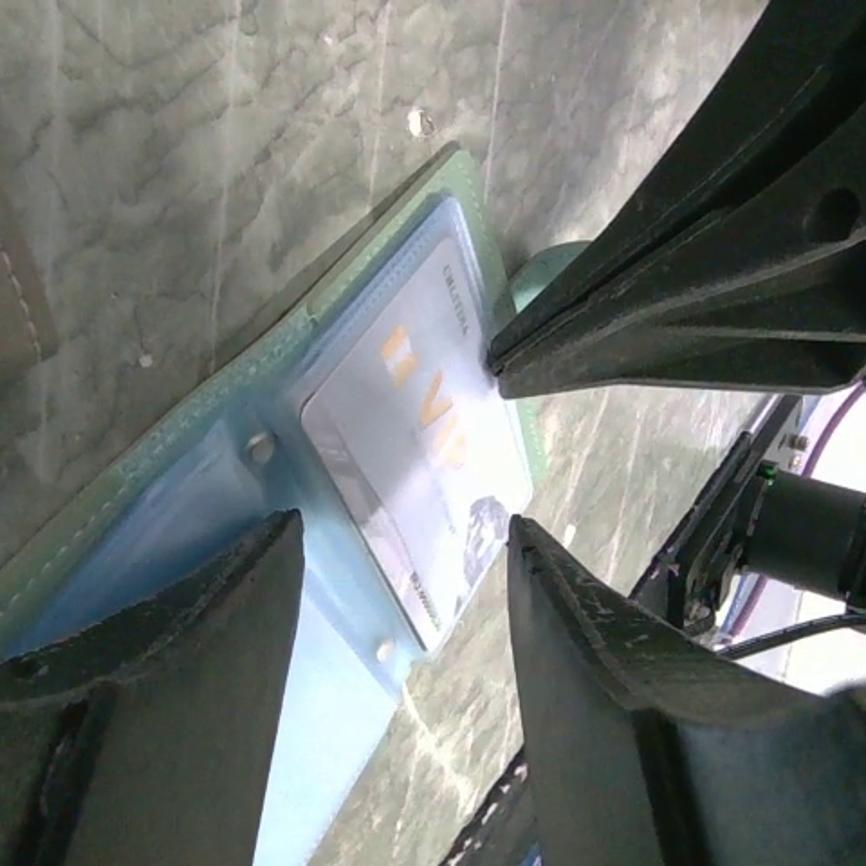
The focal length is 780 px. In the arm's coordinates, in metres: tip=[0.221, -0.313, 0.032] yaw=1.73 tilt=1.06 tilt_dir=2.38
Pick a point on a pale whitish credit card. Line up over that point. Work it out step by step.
Pale whitish credit card: pixel (410, 428)
Spot straight below the gripper: (352, 513)
Error right in the picture ≈ 0.016 m
Error up in the picture ≈ 0.014 m
Picture right, in the arm's axes = (cos(yaw), sin(yaw)) = (cos(1.73), sin(1.73)) = (-0.159, 0.987)
Picture up, in the arm's axes = (-sin(yaw), cos(yaw)) = (-0.987, -0.159)
Move = error right × picture right + error up × picture up = 0.016 × (-0.159, 0.987) + 0.014 × (-0.987, -0.159) = (-0.016, 0.014) m
Target = tip + move = (0.221, -0.313) + (-0.016, 0.014) = (0.205, -0.299) m
Distance to move = √((-0.016)² + 0.014²) = 0.021 m
Lined up before moving (within 0.02 m)? 0.021 ≥ 0.02, so no
